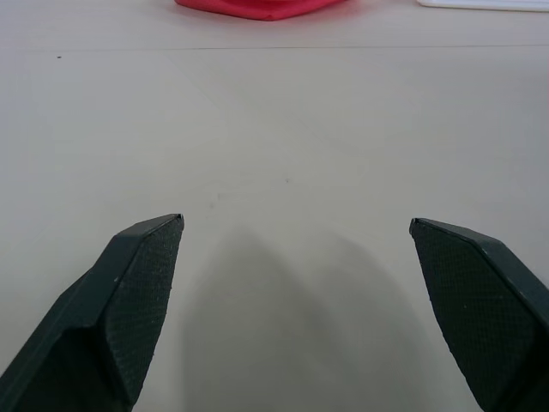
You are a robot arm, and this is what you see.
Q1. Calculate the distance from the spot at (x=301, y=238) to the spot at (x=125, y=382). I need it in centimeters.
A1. Just about 7.5 cm.

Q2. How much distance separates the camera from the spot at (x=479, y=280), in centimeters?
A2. Looks like 7.0 cm.

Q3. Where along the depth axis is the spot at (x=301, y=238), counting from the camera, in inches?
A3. It's roughly 4.9 in from the lens.

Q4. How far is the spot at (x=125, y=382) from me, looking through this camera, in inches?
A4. It's about 2.5 in away.

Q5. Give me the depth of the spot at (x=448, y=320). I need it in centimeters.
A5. The camera is 8.0 cm from the spot at (x=448, y=320).

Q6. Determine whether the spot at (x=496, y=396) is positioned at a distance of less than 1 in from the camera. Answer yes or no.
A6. no

